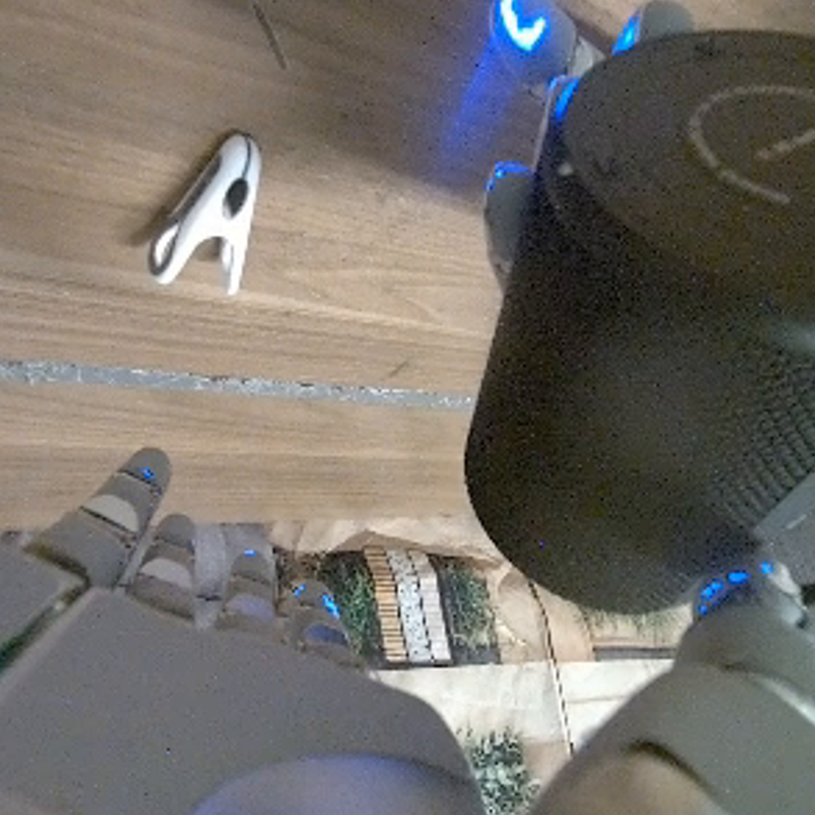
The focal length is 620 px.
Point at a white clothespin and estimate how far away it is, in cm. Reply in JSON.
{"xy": [210, 215], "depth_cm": 21.6}
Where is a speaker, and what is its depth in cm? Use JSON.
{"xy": [791, 243], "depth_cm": 9.2}
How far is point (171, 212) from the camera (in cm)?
23.3
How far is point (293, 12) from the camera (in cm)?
17.4
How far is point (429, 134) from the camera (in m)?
0.222
